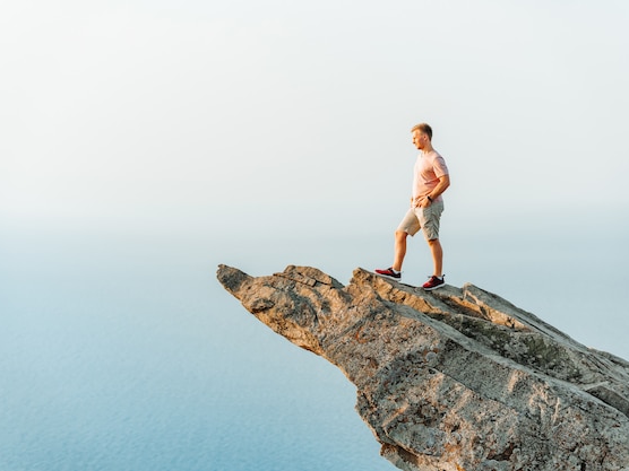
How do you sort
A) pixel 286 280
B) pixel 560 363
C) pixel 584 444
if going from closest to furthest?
1. pixel 584 444
2. pixel 560 363
3. pixel 286 280

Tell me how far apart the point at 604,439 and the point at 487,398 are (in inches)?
79.3

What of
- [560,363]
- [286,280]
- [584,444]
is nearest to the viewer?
[584,444]

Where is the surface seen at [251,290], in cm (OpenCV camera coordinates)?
(-159, 141, 1565)

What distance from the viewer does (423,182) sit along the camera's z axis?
1530 centimetres

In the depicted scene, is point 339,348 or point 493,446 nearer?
point 493,446

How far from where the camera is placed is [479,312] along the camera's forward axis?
15.3 metres

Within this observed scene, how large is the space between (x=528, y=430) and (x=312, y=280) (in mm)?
6193

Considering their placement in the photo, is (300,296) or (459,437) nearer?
(459,437)

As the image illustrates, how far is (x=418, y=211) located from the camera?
15.4 m

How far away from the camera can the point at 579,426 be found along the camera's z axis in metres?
10.7

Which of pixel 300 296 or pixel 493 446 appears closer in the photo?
pixel 493 446

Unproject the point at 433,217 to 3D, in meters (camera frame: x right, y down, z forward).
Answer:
(2.95, -0.44, 15.34)

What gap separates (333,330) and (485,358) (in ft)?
10.7

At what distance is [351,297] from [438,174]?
3.68 meters

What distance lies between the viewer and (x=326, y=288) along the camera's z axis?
14.7 metres

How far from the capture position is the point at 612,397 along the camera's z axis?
38.9ft

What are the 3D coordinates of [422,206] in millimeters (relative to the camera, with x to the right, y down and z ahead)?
(2660, -721, 15265)

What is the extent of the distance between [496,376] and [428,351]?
134 cm

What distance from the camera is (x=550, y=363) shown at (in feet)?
42.1

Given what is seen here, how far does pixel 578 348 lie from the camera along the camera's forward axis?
49.8 feet

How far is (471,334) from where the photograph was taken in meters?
13.5

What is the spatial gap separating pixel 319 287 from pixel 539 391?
559 centimetres
